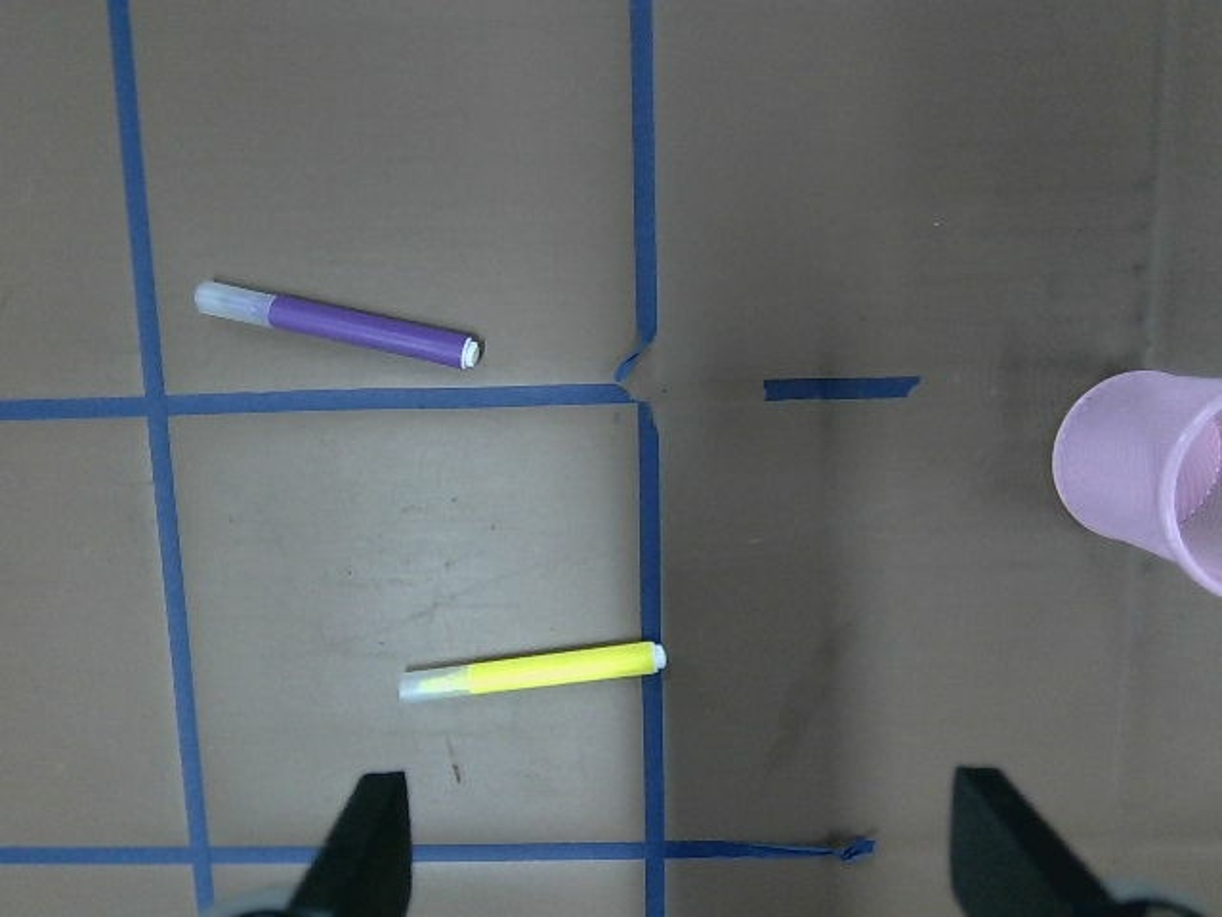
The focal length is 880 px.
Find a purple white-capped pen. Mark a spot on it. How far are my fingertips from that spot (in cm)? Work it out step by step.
Where the fingertips would meet: at (684, 779), depth ≈ 16.0 cm
Purple white-capped pen: at (273, 310), depth ≈ 41.5 cm
Ahead = object depth − fingertip depth = 41.5 − 16.0 = 25.5 cm
Right of the fingertips ≈ -17.4 cm
Down from the fingertips ≈ -12.8 cm
Distance = √(ahead² + right² + down²) = √(25.5² + (-17.4)² + (-12.8)²) = 33.4 cm
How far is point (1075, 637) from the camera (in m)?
0.440
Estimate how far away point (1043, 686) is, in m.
0.444
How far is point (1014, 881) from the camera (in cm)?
12.2
